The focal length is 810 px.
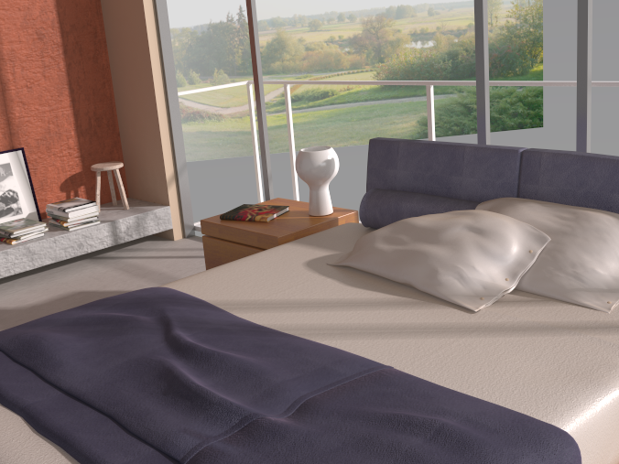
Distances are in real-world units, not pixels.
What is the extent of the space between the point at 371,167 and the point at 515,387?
1.92 meters

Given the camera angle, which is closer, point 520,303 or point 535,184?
point 520,303

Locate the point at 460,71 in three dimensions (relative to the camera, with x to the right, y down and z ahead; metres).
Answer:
(4.18, -4.46, 22.85)

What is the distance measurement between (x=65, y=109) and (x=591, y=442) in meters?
4.82

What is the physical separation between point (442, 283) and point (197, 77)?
20269 millimetres

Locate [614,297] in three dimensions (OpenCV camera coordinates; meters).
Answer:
(1.01, 0.22, 2.73)

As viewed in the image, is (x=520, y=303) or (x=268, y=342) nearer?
(x=268, y=342)

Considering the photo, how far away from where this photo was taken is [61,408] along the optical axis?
2.25m

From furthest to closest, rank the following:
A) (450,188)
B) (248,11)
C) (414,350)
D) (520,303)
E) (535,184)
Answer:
1. (248,11)
2. (450,188)
3. (535,184)
4. (520,303)
5. (414,350)

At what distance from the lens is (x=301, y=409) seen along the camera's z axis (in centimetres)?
211

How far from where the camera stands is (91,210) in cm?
561

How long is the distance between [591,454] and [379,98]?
837 inches

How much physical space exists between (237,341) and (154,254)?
330 centimetres

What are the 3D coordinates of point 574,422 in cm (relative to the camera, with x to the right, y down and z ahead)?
(66, 48, 205)

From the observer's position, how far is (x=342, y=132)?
907 inches

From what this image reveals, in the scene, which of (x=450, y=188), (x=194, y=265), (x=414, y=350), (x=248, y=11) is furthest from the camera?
(x=194, y=265)

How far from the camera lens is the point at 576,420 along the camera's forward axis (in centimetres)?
206

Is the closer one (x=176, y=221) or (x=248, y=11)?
(x=248, y=11)

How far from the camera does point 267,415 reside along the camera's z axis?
206 cm

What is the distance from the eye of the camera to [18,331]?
281 centimetres

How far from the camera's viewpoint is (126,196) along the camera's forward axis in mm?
6405

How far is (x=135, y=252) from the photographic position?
5870 mm

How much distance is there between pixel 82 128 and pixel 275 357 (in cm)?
411
